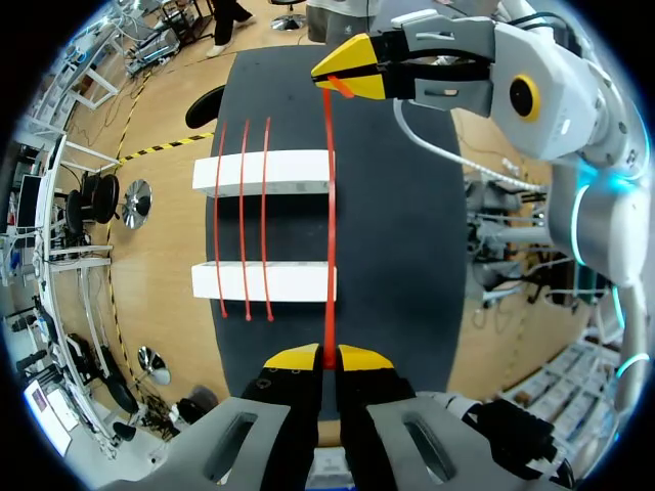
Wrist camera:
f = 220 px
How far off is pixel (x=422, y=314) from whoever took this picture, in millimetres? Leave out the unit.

528

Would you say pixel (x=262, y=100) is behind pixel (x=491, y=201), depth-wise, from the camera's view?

no

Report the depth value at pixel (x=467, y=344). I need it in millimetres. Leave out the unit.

1437

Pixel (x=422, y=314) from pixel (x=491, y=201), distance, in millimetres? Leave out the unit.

990

